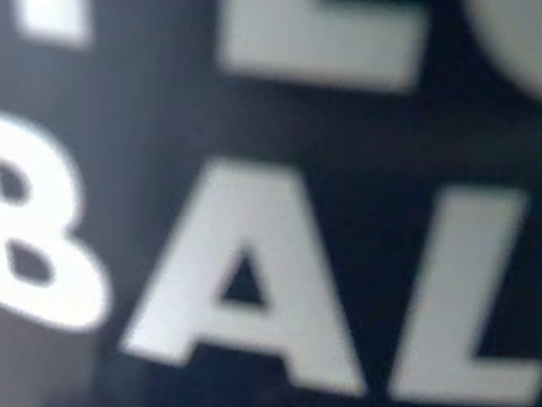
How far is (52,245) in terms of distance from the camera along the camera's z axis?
0.046 meters

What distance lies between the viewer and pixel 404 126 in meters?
0.040

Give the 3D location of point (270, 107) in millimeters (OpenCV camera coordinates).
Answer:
(0, -5, 40)

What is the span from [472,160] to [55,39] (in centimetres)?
2.5

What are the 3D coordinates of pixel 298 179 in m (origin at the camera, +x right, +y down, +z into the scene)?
(0.002, -0.001, 0.041)

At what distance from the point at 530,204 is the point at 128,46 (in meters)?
0.025

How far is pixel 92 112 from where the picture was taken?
0.136ft

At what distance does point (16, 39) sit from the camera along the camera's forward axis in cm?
4.0

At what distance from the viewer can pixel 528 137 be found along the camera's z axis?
0.132ft

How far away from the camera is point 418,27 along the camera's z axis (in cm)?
3.8

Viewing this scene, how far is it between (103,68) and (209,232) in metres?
0.012

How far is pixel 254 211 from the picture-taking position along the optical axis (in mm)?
42

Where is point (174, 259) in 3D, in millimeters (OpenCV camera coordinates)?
(-6, 4, 44)

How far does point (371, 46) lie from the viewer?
0.038m

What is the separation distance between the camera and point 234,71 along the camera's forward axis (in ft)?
0.129
